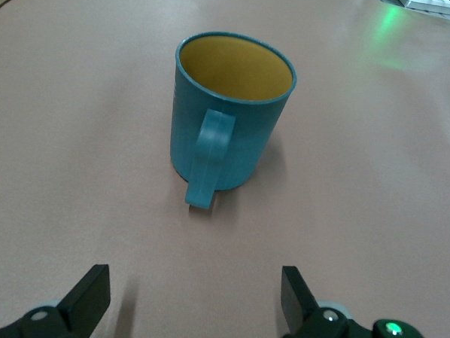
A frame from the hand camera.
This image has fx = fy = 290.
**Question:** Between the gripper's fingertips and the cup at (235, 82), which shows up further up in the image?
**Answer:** the cup at (235, 82)

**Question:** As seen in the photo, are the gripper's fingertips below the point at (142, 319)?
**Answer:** no

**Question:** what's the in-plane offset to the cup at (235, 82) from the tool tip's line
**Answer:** right by 0.027 m / up by 0.119 m

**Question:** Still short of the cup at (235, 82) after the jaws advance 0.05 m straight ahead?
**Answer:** yes

